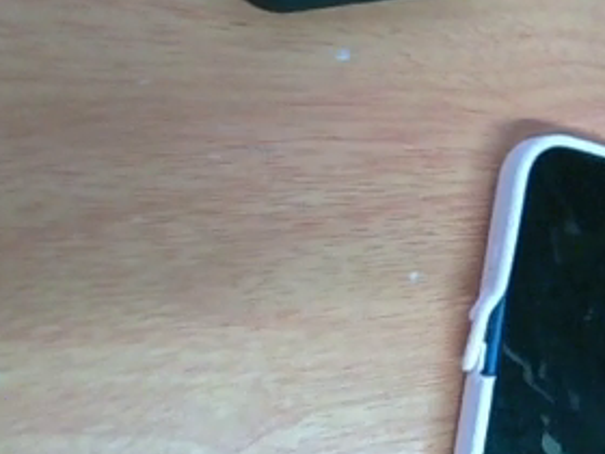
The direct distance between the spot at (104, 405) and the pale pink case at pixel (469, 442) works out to 3.6 inches.
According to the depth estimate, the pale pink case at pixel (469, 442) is 8.6 inches from the camera.
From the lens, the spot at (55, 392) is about 7.7 inches away.
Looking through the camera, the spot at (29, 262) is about 7.7 inches away.
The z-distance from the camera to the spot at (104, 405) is 7.8 inches.
